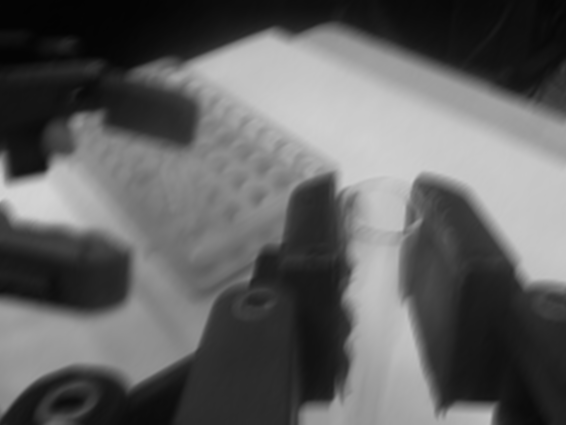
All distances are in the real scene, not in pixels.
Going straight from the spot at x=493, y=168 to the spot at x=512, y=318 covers 37.9 centimetres.
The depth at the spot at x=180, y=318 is 33.2 centimetres.
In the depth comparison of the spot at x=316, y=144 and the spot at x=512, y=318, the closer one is the spot at x=512, y=318.
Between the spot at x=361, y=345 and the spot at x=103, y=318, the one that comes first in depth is the spot at x=361, y=345.
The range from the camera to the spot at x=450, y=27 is 153.7 centimetres.
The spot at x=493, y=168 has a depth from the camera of 41.5 centimetres.
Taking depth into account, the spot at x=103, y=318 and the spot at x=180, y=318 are 4.9 centimetres apart.
